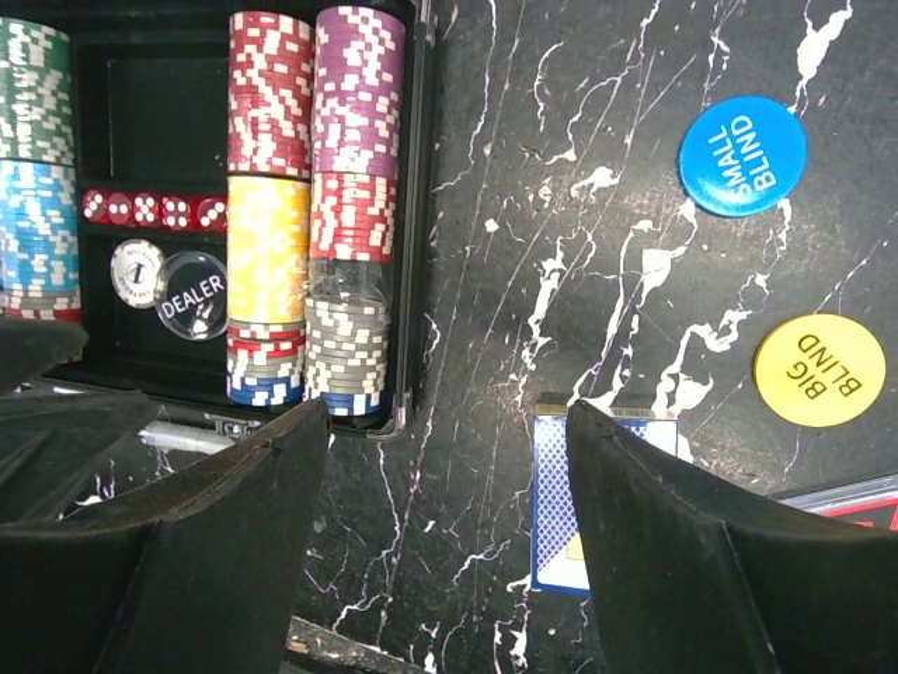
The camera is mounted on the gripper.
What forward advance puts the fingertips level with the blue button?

approximately 0.132 meters

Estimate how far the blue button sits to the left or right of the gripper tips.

right: 0.128 meters

